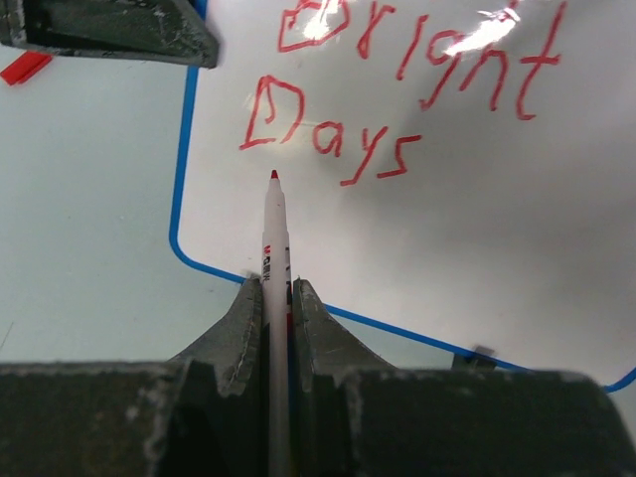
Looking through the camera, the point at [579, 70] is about 18 cm away.
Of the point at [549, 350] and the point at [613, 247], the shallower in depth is the point at [613, 247].
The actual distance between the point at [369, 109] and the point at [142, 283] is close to 18 cm.
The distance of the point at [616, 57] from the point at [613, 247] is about 9 cm.
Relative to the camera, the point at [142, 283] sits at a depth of 28 cm.
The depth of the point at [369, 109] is 20 cm.
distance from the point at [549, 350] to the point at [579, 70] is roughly 16 cm
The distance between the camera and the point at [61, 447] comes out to 3 cm.
